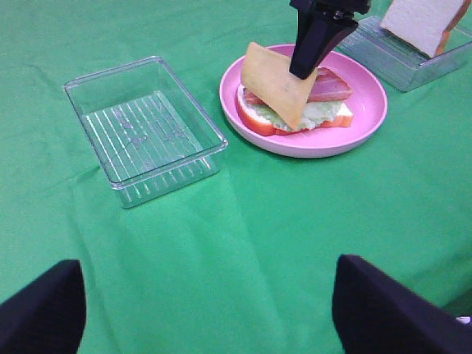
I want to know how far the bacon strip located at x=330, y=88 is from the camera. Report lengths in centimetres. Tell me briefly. 51.5 centimetres from the camera.
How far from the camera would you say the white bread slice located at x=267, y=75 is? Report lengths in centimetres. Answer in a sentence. It's roughly 48.3 centimetres from the lens.
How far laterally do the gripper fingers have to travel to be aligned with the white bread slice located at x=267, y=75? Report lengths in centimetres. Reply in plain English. 7.6 centimetres to the right to line up with the white bread slice located at x=267, y=75.
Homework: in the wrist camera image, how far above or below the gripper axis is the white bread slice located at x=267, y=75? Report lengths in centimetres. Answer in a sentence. Go 1.6 centimetres up.
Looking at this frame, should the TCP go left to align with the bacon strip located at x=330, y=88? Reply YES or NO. NO
